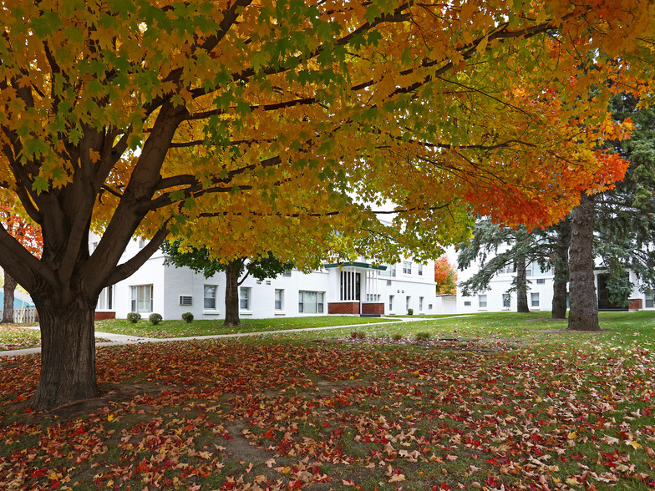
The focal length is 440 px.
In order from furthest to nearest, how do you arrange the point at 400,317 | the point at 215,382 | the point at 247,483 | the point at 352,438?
1. the point at 400,317
2. the point at 215,382
3. the point at 352,438
4. the point at 247,483

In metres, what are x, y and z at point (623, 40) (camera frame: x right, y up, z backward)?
(2.90, 2.01, -4.26)

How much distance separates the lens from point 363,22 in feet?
19.8

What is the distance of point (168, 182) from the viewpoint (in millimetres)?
6568

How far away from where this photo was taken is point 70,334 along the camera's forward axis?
6.46 meters

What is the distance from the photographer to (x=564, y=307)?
22.0 meters

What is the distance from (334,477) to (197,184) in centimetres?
441

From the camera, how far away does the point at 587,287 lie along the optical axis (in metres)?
15.1

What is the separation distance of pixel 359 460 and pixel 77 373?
4.47 metres

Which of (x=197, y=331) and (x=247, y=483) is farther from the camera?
(x=197, y=331)

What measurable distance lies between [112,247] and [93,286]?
677 millimetres

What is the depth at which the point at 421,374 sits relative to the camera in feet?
27.0

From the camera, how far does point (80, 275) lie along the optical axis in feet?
21.5

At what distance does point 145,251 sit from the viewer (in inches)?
281

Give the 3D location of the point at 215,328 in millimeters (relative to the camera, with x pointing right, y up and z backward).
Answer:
(-5062, -3745, -19723)

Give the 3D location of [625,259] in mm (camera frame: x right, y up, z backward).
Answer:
(13904, -642, -20352)

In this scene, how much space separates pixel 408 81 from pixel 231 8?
7.02 ft

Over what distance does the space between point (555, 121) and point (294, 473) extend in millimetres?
7461

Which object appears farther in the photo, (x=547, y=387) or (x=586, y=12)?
(x=547, y=387)

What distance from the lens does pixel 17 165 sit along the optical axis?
6.22 metres

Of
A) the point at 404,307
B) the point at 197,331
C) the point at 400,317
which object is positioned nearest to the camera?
the point at 197,331

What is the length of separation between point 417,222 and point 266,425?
17.4ft
